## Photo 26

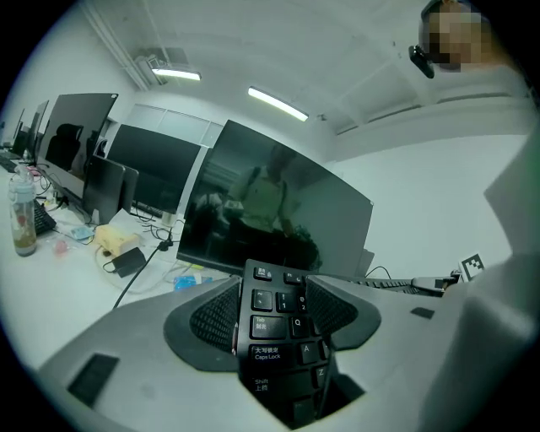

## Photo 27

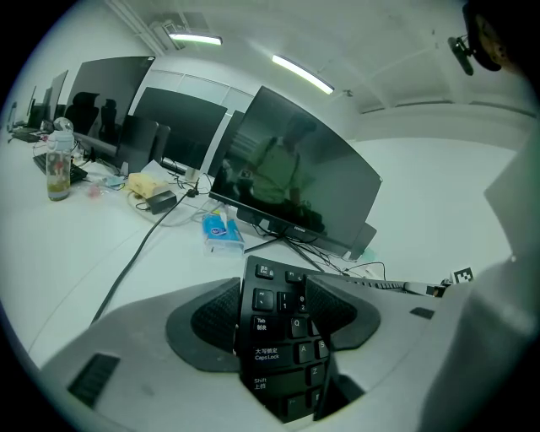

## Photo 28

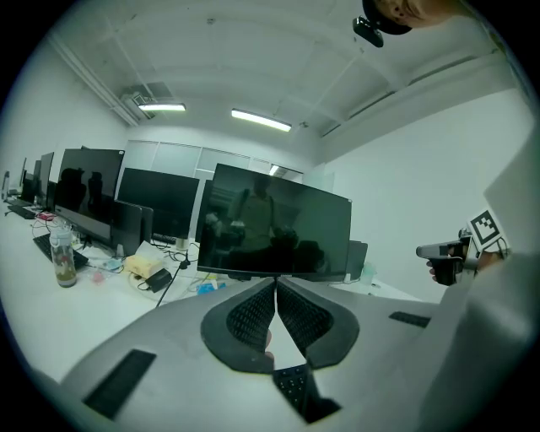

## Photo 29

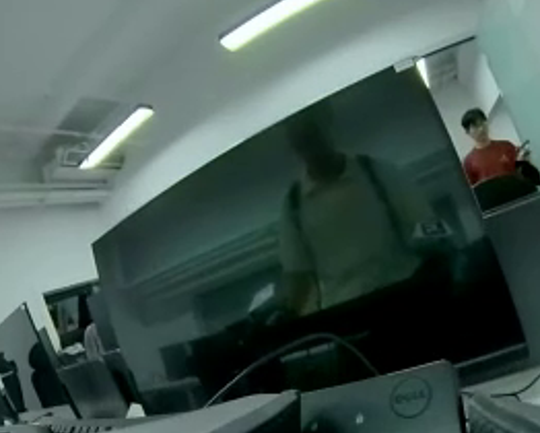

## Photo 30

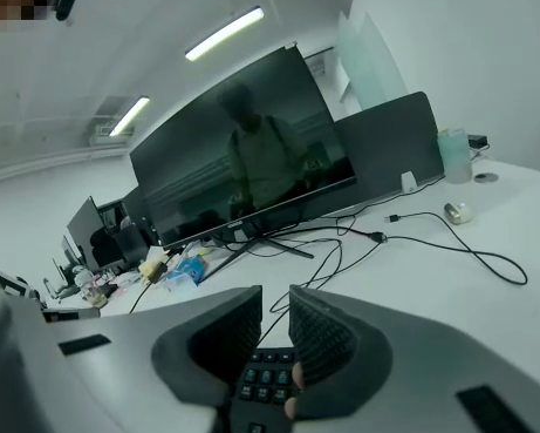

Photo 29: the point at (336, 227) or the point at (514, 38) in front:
the point at (336, 227)
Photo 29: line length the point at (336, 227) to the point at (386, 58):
290.2 centimeters
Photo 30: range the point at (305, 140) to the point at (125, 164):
529.2 centimeters
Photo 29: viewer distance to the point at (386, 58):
262.9 centimeters
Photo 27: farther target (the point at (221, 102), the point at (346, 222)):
the point at (221, 102)
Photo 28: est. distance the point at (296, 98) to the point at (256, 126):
120.5 centimeters
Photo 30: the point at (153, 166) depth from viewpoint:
47.2 centimeters
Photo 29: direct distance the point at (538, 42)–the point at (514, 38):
21.2 centimeters
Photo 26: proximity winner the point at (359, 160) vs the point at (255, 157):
the point at (255, 157)
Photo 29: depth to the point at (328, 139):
35.2 centimeters
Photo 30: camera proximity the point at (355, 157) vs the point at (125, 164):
the point at (355, 157)
